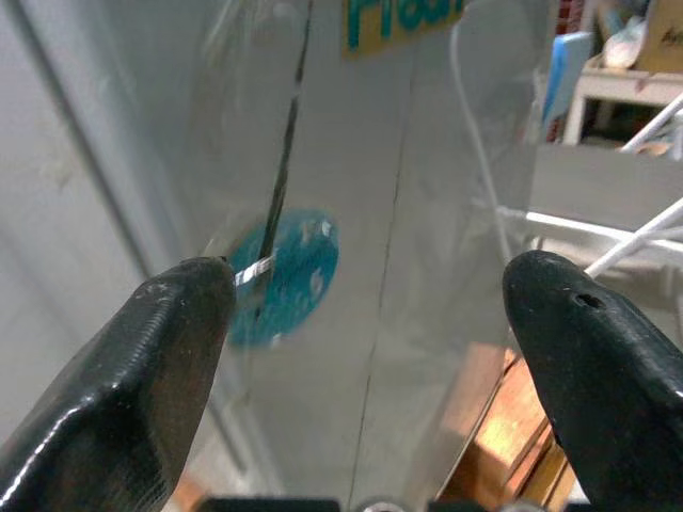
- the spot at pixel (x=570, y=269) distance from viewpoint: 0.09 metres.
- the spot at pixel (x=645, y=229) camera range: 0.72 metres.
- the spot at pixel (x=334, y=229) depth from viewpoint: 0.21 metres.
- depth at the spot at pixel (x=362, y=444): 0.34 metres.
- camera range to the spot at pixel (x=535, y=318): 0.09 metres.
- range to the spot at pixel (x=612, y=372): 0.06 metres.
